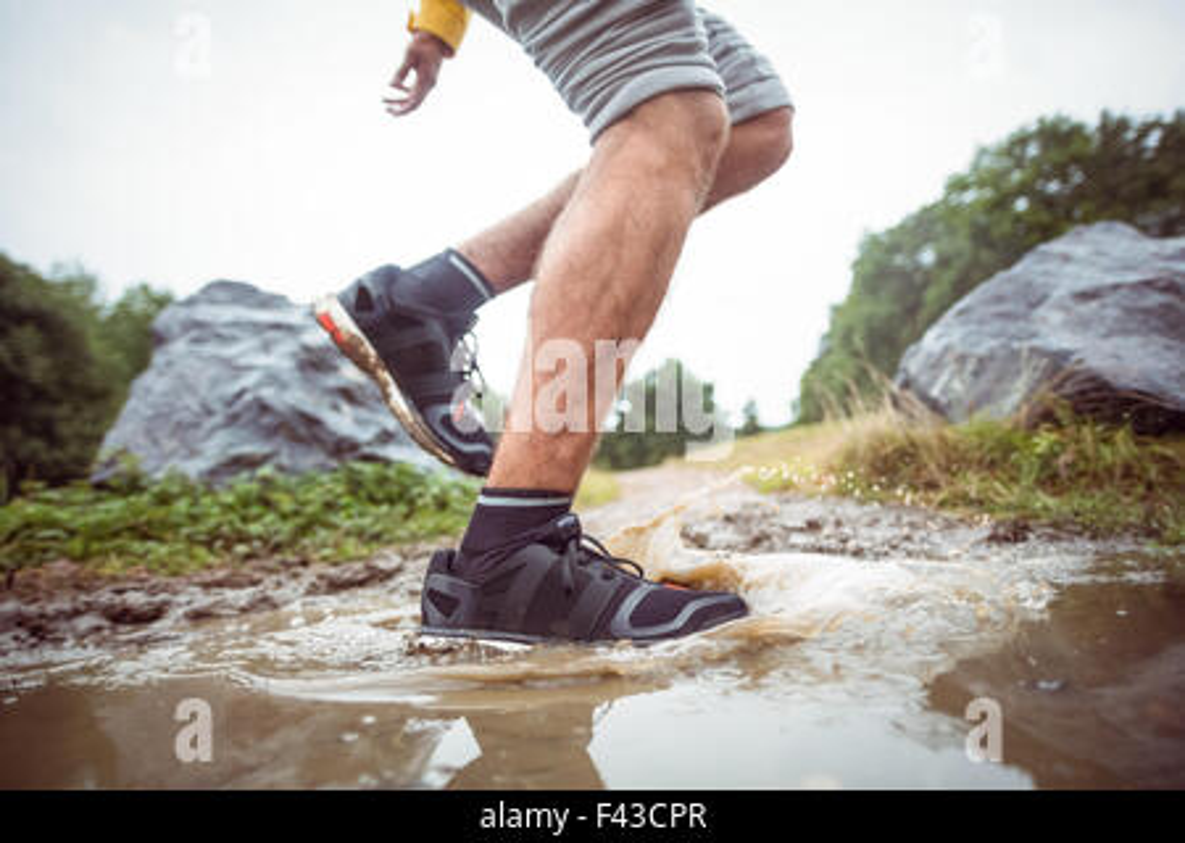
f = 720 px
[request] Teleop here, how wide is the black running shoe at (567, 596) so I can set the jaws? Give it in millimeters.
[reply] 117
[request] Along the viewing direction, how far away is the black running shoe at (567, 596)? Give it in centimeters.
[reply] 66.6
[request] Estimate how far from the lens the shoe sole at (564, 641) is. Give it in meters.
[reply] 0.665
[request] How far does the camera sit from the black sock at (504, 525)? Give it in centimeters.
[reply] 65.7
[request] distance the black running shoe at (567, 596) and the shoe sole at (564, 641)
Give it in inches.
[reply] 1.6
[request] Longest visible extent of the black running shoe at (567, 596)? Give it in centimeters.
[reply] 29.7
